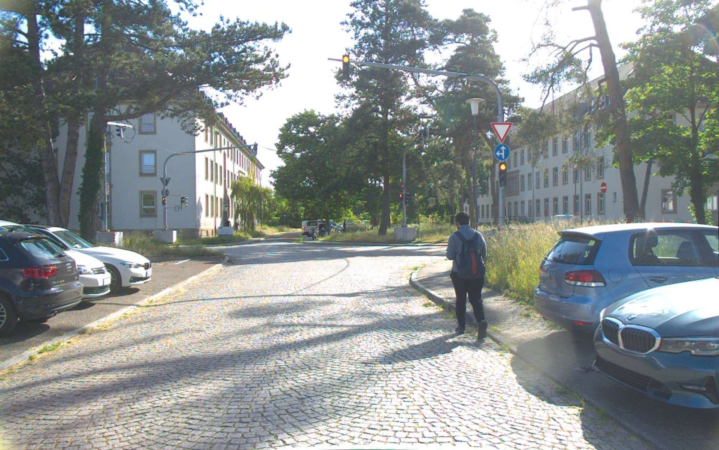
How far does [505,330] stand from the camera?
8965mm

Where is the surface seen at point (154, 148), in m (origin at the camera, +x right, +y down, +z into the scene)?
(-18.76, -6.14, 53.74)

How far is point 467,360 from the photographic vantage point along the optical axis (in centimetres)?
700

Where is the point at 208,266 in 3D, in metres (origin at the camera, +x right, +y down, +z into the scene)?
(-5.90, 1.62, 22.75)

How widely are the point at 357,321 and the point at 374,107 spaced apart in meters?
39.8

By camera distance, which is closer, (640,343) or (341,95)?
(640,343)

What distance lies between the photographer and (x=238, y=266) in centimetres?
2276

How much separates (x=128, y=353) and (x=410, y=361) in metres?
3.55

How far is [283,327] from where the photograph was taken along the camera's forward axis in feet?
29.9

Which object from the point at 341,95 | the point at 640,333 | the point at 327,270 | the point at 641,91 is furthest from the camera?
the point at 341,95

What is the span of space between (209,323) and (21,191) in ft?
141

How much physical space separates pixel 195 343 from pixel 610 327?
5.22 metres

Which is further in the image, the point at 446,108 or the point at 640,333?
the point at 446,108

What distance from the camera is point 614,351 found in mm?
5319

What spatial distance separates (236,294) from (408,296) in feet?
12.7

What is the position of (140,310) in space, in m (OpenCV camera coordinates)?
(-4.47, 1.69, 12.02)

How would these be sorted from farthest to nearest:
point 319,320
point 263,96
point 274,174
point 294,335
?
point 274,174
point 263,96
point 319,320
point 294,335

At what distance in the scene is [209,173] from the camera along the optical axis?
200 ft

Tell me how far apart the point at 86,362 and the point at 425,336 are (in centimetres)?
433

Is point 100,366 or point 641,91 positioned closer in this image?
point 100,366

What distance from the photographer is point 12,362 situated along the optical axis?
7377 millimetres

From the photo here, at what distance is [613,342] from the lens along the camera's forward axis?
5364 mm

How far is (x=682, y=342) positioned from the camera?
4.71m
